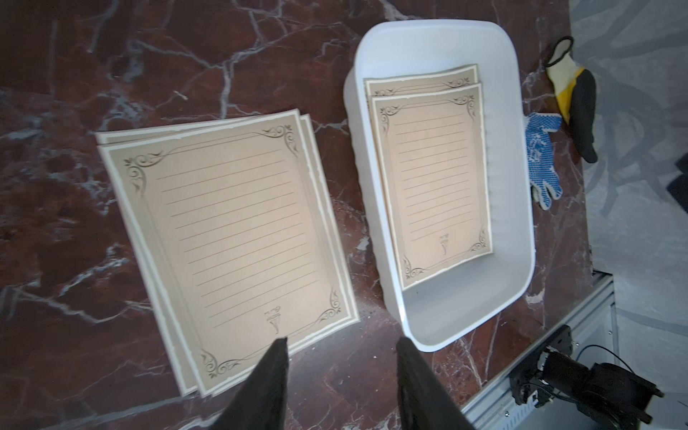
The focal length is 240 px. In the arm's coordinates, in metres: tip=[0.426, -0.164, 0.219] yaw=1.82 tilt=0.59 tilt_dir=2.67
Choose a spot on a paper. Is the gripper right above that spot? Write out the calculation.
Paper: pixel (426, 127)
Going straight down, the gripper lands at: (272, 253)
Gap right in the picture: about 0.220 m
Gap up in the picture: about 0.159 m
Picture right, in the arm's axes = (cos(yaw), sin(yaw)) = (cos(1.82), sin(1.82)) = (-0.247, 0.969)
Picture up, in the arm's axes = (-sin(yaw), cos(yaw)) = (-0.969, -0.247)
Move = gap right * picture right + gap up * picture up = 0.220 * (-0.247, 0.969) + 0.159 * (-0.969, -0.247) = (-0.208, 0.174) m
Target = tip + move = (0.426, -0.164) + (-0.208, 0.174) = (0.218, 0.010) m
Distance to move = sqrt((-0.208)^2 + 0.174^2) = 0.271 m
Lined up (within 0.02 m)? 0.271 >= 0.02, so no
